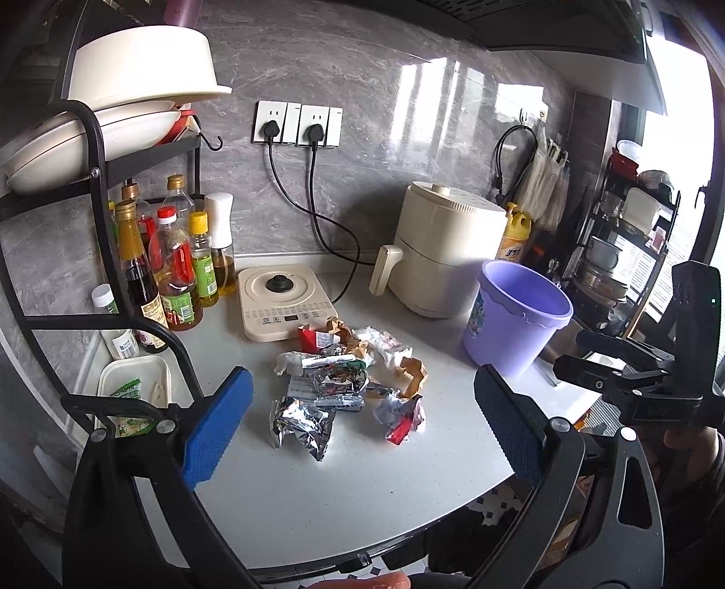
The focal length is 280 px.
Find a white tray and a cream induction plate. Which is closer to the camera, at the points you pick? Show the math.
White tray: pixel (136, 385), depth ≈ 27.5 cm
Cream induction plate: pixel (286, 304), depth ≈ 50.3 cm
Depths: 27.5 < 50.3
Closer to the camera: white tray
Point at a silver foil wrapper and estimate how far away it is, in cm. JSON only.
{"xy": [299, 424], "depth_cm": 29.4}
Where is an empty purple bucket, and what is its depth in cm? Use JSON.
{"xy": [517, 320], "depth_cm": 37.4}
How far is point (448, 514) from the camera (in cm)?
24.5
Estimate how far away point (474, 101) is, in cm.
55.5
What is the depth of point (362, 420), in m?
0.354
